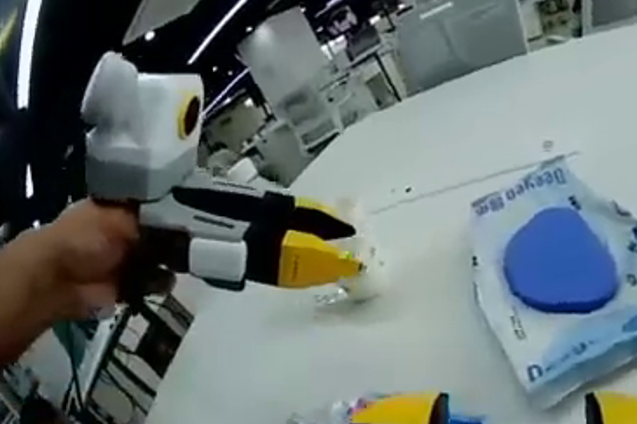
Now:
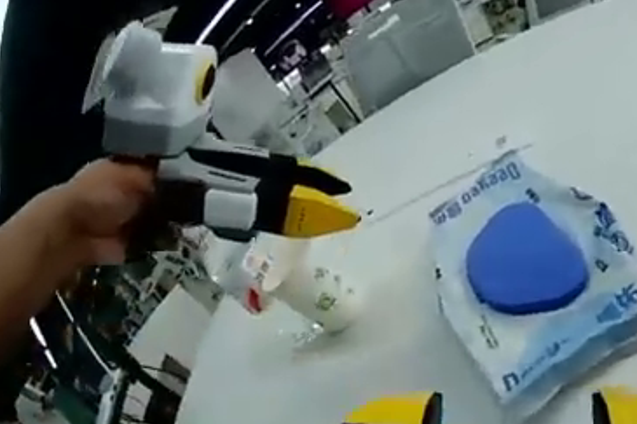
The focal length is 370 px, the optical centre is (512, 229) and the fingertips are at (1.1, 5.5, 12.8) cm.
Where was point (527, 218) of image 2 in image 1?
[567, 223]
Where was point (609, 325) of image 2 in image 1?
[634, 334]
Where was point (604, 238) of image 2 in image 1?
out of view
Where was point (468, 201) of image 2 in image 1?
[512, 198]
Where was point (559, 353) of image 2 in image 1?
[584, 353]
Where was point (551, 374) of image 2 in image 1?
[575, 371]
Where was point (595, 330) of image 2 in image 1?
[620, 337]
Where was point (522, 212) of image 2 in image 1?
[563, 216]
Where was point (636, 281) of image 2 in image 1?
out of view
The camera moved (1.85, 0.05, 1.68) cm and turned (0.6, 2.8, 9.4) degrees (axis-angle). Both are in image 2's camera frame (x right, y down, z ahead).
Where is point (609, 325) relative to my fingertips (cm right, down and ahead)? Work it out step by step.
Match in image 1: (634, 334)
Lens distortion: too large to triangulate
Depth ≈ 18.1 cm
Right of the camera ≈ 5.0 cm
Down from the camera ≈ 4.9 cm
Offset = (right, down, depth) − fingertips = (5.0, 4.9, 18.1) − (1.1, 5.5, 12.8) = (3.9, -0.6, 5.3) cm
Between the fingers? no
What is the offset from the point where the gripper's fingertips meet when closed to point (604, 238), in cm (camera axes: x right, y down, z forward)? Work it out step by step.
Match in image 1: out of view, so can't triangulate
Depth ≈ 24.0 cm
Right of the camera = (x − centre x) × depth ÷ focal length = (604 − 512) × 24.0 ÷ 370 = 6.0 cm
Down from the camera = (y − centre y) × depth ÷ focal length = (238 − 229) × 24.0 ÷ 370 = 0.6 cm
Offset = (right, down, depth) − fingertips = (6.0, 0.6, 24.0) − (1.1, 5.5, 12.8) = (4.9, -4.9, 11.2) cm
Between the fingers? no
